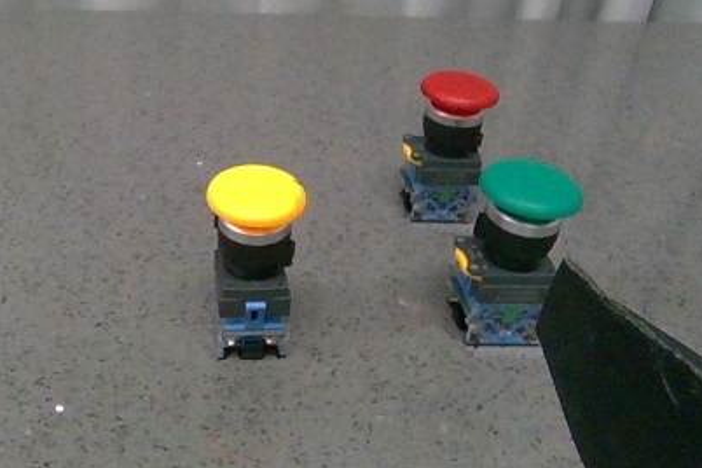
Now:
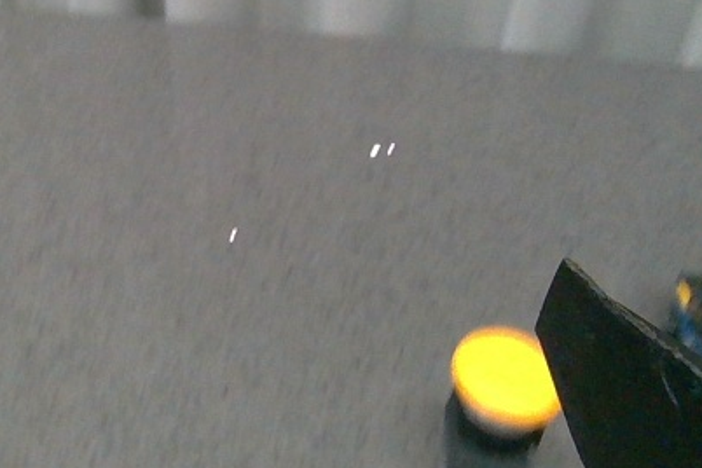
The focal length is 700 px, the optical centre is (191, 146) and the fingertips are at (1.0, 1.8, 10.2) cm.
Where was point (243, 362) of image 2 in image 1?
[23, 271]
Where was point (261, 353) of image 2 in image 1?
[40, 261]
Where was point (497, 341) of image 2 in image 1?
[248, 167]
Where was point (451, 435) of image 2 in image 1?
[218, 279]
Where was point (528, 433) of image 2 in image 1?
[281, 240]
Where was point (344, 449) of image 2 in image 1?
[126, 325]
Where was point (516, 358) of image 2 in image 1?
[264, 176]
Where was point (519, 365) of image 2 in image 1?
[267, 179]
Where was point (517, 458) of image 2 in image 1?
[276, 278]
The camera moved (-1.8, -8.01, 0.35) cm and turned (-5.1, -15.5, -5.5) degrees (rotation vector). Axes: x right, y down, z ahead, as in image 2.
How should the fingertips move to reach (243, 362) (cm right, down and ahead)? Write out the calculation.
Match in image 1: (23, 271)
Lens distortion: small
Without the rotation = (23, 271) rotated by (5.1, 15.5, 5.5) degrees = (208, 198)
Disparity in y = 198 − 362 = -164 px
Pixels from centre = 198 − 146 = 52 px
Depth = (focal length × move down − pixels from centre × move ahead) / disparity = (700 × (-8.01) − 52 × 0.35) / (-164) = (-5607 − 18.2) / (-164) = -5625.2 / (-164) = 34.3 cm
Right of the camera = (x − centre x) × depth / focal length = (243 − 191) × 34.3 / 700 = 2.5 cm
Down from the camera = (y − centre y) × depth / focal length = (362 − 146) × 34.3 / 700 = 10.6 cm
Offset = (right, down, depth) − fingertips = (2.5, 10.6, 34.3) − (1.0, 1.8, 10.2) = (1.5, 8.8, 24.1) cm
If I closed now, would that point be between the fingertips? no
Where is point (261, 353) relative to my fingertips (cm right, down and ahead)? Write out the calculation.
Match in image 1: (40, 261)
Lens distortion: small
Without the rotation = (40, 261) rotated by (5.1, 15.5, 5.5) degrees = (225, 190)
Disparity in y = 190 − 353 = -163 px
Pixels from centre = 190 − 146 = 44 px
Depth = (focal length × move down − pixels from centre × move ahead) / disparity = (700 × (-8.01) − 44 × 0.35) / (-163) = (-5607 − 15.4) / (-163) = -5622.4 / (-163) = 34.5 cm
Right of the camera = (x − centre x) × depth / focal length = (261 − 191) × 34.5 / 700 = 3.5 cm
Down from the camera = (y − centre y) × depth / focal length = (353 − 146) × 34.5 / 700 = 10.2 cm
Offset = (right, down, depth) − fingertips = (3.5, 10.2, 34.5) − (1.0, 1.8, 10.2) = (2.5, 8.4, 24.3) cm
If I closed now, would that point be between the fingertips? no
